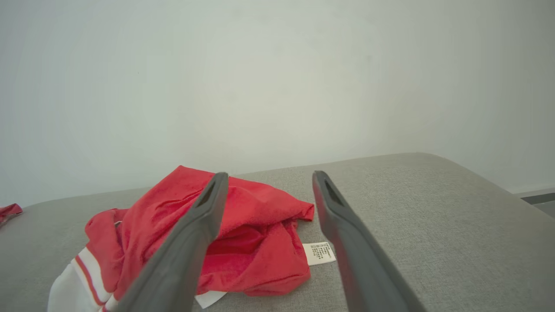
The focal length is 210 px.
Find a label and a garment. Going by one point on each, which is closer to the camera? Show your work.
Label: at (318, 251), depth ≈ 24.2 cm
Garment: at (255, 264), depth ≈ 19.2 cm
Depths: 19.2 < 24.2
Closer to the camera: garment
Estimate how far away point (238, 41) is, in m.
0.50
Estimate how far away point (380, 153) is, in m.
0.60
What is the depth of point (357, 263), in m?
0.07
